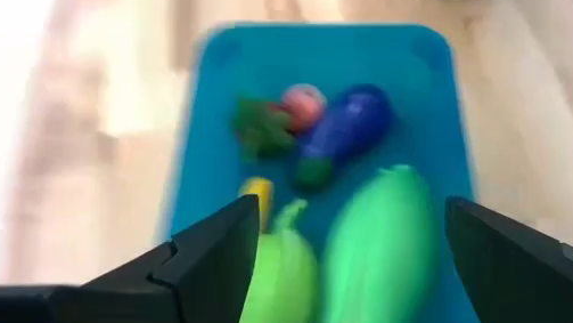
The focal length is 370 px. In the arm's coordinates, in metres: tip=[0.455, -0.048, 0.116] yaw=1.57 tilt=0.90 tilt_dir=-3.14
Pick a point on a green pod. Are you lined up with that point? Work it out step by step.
Green pod: pixel (381, 255)
Spot straight below the gripper: (345, 262)
Error right in the image ≈ 0.015 m
Error up in the image ≈ 0.003 m
Image right, in the arm's axes = (cos(yaw), sin(yaw)) = (cos(1.57), sin(1.57)) = (0.001, 1.000)
Image up, in the arm's axes = (-sin(yaw), cos(yaw)) = (-1.000, 0.001)
Move = error right × image right + error up × image up = 0.015 × (0.001, 1.000) + 0.003 × (-1.000, 0.001) = (-0.003, 0.015) m
Goal = tip + move = (0.455, -0.048) + (-0.003, 0.015) = (0.452, -0.033) m
Length of the move = √((-0.003)² + 0.015²) = 0.015 m
Lined up (within 0.02 m)? 0.015 < 0.02, so yes
